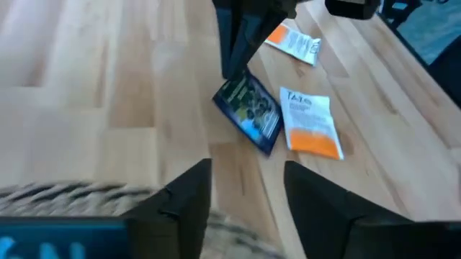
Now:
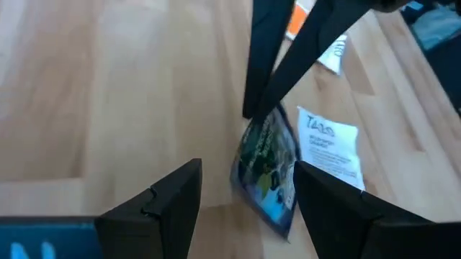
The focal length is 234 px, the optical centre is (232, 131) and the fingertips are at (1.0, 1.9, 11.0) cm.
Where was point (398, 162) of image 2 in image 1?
[371, 120]
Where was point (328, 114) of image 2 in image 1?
[306, 91]
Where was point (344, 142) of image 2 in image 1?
[319, 107]
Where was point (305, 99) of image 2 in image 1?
[286, 82]
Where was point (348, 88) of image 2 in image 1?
[324, 74]
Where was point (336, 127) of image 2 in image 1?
[312, 98]
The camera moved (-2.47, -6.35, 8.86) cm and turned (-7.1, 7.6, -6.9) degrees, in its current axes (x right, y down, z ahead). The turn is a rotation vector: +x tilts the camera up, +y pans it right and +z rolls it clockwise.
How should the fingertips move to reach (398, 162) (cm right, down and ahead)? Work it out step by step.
Same point in image 1: (371, 120)
Lens distortion: small
Corrected for the turn = (371, 120) rotated by (7.1, -7.6, 6.9) degrees = (335, 106)
Disparity in x = 335 - 398 = -63 px
Pixels from centre = 335 - 232 = 103 px
Depth = (focal length * move right - pixels from centre * move ahead) / disparity = (234 * (-2.47) - 103 * 8.86) / (-63) = (-577.98 - 912.58) / (-63) = -1490.56 / (-63) = 23.7 cm
Right of the camera: about 17.1 cm
Down from the camera: about 3.2 cm
From the fingertips = (right, down, depth) - fingertips = (17.1, 3.2, 23.7) - (1.0, 1.9, 11.0) = (16.1, 1.3, 12.7) cm
If I closed now, would that point be between the fingertips? no
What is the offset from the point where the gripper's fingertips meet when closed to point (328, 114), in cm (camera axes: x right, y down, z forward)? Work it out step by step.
Same point in image 1: (306, 91)
Lens distortion: small
Corrected for the turn = (306, 91) rotated by (7.1, -7.6, 6.9) degrees = (280, 70)
Disparity in x = 280 - 328 = -48 px
Pixels from centre = 280 - 232 = 48 px
Depth = (focal length * move right - pixels from centre * move ahead) / disparity = (234 * (-2.47) - 48 * 8.86) / (-48) = (-577.98 - 425.28) / (-48) = -1003.26 / (-48) = 20.9 cm
Right of the camera = (x - centre x) * depth / focal length = (328 - 232) * 20.9 / 234 = 8.6 cm
Down from the camera = (y - centre y) * depth / focal length = (114 - 131) * 20.9 / 234 = -1.5 cm
From the fingertips = (right, down, depth) - fingertips = (8.6, -1.5, 20.9) - (1.0, 1.9, 11.0) = (7.6, -3.4, 9.9) cm
If I closed now, would that point be between the fingertips? no
